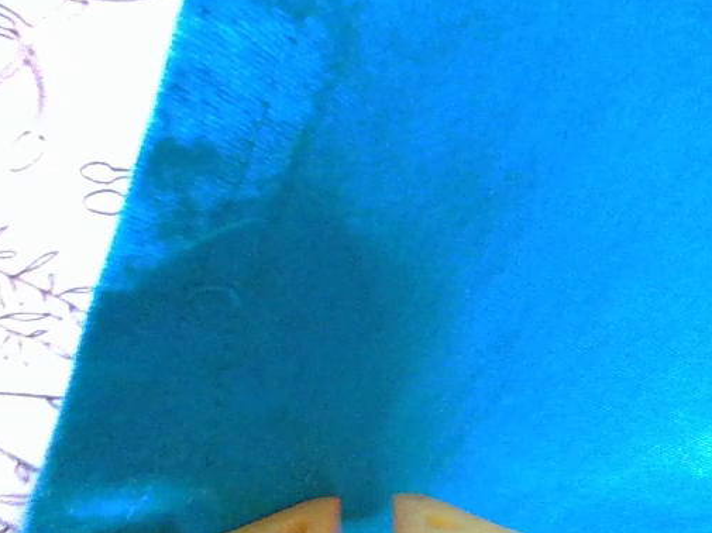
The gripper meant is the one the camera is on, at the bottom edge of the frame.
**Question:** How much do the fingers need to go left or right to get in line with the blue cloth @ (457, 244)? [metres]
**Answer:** 0.014 m to the right

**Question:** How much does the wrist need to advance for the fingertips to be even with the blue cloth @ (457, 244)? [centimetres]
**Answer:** 1.3 cm

